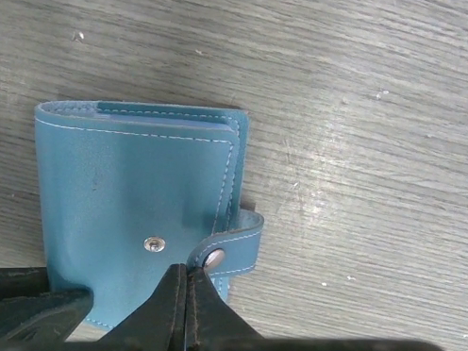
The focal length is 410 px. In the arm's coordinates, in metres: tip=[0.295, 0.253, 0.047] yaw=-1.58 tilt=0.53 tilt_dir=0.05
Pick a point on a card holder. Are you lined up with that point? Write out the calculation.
Card holder: at (141, 160)
Where the gripper would land: (187, 255)
Gap right in the picture ≈ -0.016 m
Gap up in the picture ≈ 0.041 m
Picture right, in the arm's axes = (cos(yaw), sin(yaw)) = (cos(-1.58), sin(-1.58)) = (-0.009, -1.000)
Picture up, in the arm's axes = (-sin(yaw), cos(yaw)) = (1.000, -0.009)
Move = gap right · picture right + gap up · picture up = -0.016 · (-0.009, -1.000) + 0.041 · (1.000, -0.009) = (0.041, 0.016) m
Target = tip + move = (0.295, 0.253) + (0.041, 0.016) = (0.336, 0.269) m
Length of the move = √(0.041² + 0.016²) = 0.044 m
Lined up (within 0.02 m)? 0.044 ≥ 0.02, so no
